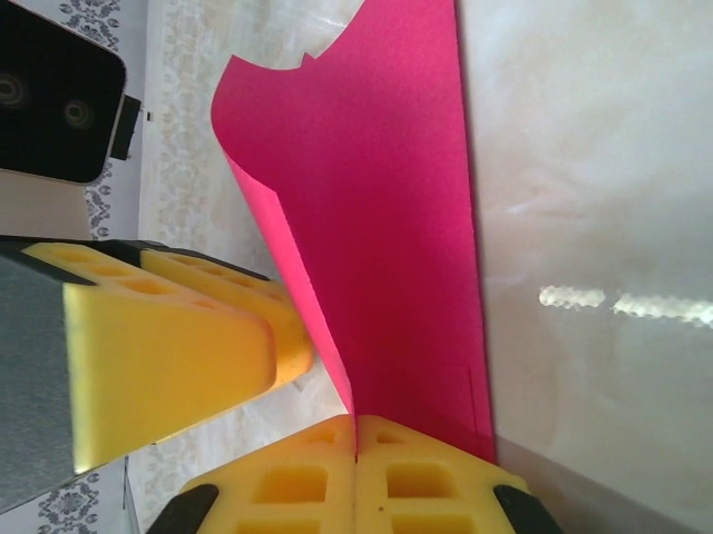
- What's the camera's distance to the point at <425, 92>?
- 9.5 centimeters
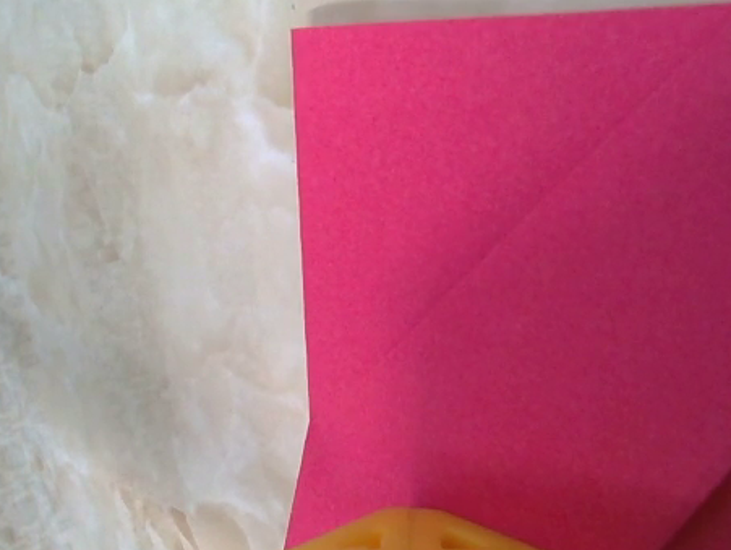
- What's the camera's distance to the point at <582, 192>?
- 6.4 centimeters
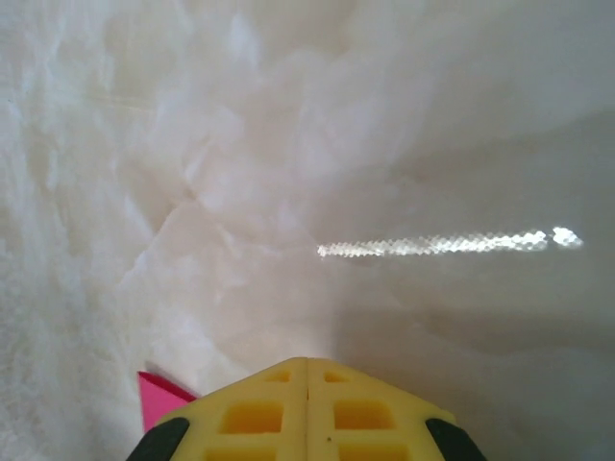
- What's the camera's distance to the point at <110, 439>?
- 19.2 centimeters
